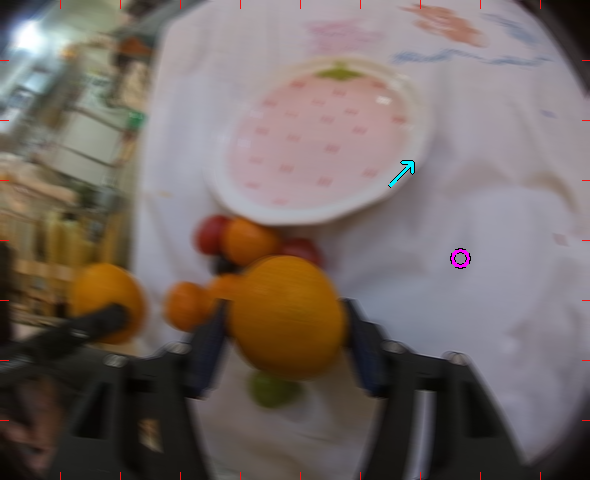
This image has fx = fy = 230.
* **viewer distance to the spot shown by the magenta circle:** 0.109 meters.
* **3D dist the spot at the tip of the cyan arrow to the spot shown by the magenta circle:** 0.067 meters.
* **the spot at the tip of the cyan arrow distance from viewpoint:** 0.120 meters.
